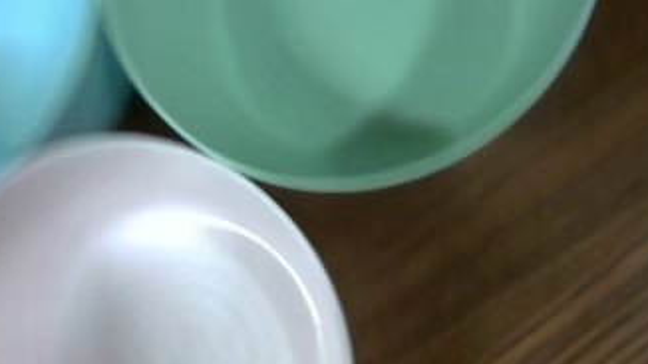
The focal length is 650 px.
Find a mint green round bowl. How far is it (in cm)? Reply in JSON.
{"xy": [344, 34], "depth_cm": 19.4}
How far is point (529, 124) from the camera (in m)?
0.185
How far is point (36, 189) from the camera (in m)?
0.167
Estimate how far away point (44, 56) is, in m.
0.212
